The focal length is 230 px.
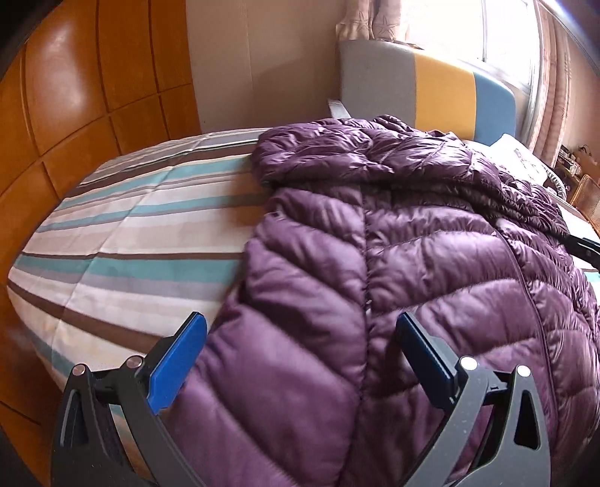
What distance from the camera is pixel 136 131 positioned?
80.3cm

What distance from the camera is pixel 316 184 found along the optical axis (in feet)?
0.69

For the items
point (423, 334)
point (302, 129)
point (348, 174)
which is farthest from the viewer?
point (302, 129)

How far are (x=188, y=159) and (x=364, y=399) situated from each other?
0.44m

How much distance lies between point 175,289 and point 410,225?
0.633 feet

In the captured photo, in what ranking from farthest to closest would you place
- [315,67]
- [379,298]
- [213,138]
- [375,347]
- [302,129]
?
1. [315,67]
2. [213,138]
3. [302,129]
4. [379,298]
5. [375,347]

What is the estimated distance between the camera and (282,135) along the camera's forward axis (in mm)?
257

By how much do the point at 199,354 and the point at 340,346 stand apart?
0.243 ft

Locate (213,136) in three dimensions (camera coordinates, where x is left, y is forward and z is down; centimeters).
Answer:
(20.1, 45.9, -25.9)

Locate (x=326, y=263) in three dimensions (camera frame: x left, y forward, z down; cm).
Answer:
(-1.6, 14.4, 1.0)

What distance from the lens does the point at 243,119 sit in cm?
136.1

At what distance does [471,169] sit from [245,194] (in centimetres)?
26.7

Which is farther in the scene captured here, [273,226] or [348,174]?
[348,174]

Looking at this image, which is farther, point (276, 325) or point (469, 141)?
point (469, 141)

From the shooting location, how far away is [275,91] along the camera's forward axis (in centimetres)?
120.0

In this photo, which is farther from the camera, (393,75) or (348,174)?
(393,75)

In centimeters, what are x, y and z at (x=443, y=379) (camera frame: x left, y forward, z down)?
(-5.2, 6.1, 4.8)

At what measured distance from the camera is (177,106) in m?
1.08

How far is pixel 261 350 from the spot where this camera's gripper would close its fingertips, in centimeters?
3.7

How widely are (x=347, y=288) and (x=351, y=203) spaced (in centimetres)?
9.2

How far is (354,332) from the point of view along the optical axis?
0.369ft

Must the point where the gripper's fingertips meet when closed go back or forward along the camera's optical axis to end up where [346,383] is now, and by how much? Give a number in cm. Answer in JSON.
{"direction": "back", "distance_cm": 3.5}

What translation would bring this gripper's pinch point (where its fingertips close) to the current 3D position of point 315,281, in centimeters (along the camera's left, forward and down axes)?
(-1.0, 0.6, -1.5)

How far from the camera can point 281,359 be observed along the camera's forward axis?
3.93 inches

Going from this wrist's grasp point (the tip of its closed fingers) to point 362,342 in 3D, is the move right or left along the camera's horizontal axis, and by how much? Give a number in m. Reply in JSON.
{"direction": "right", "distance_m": 0.033}

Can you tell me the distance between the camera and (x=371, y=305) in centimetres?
12.8

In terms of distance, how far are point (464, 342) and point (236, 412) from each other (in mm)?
124
